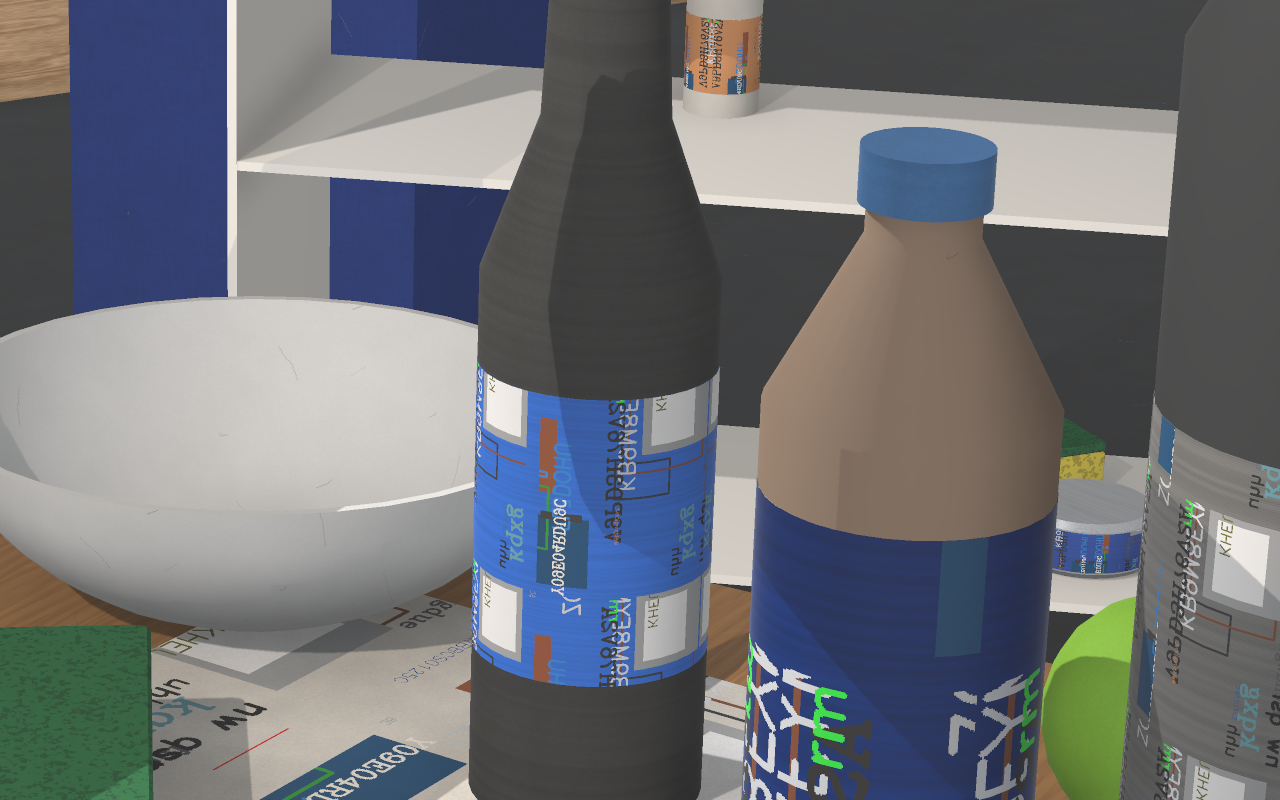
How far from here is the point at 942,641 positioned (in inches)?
31.70

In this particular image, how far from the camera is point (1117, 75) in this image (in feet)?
14.208

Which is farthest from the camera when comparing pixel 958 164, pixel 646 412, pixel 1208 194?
pixel 646 412

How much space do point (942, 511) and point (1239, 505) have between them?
0.074 meters

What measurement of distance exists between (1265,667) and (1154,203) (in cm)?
139.6

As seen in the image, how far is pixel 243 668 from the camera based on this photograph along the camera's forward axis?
3.311 feet

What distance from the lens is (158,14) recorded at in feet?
10.372

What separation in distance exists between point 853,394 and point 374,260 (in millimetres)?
2348

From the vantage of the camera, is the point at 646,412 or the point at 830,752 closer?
the point at 830,752

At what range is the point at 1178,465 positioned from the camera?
761 millimetres

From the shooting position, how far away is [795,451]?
2.637ft

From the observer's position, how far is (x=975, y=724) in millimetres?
815

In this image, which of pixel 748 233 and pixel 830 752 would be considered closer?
pixel 830 752

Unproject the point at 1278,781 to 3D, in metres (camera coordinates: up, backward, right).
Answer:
(-0.079, -0.759, 0.132)

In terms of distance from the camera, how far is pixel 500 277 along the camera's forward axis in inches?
34.91

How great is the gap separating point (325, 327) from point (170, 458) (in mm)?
64

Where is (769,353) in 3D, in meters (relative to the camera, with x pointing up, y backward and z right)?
(0.042, -3.327, 0.117)
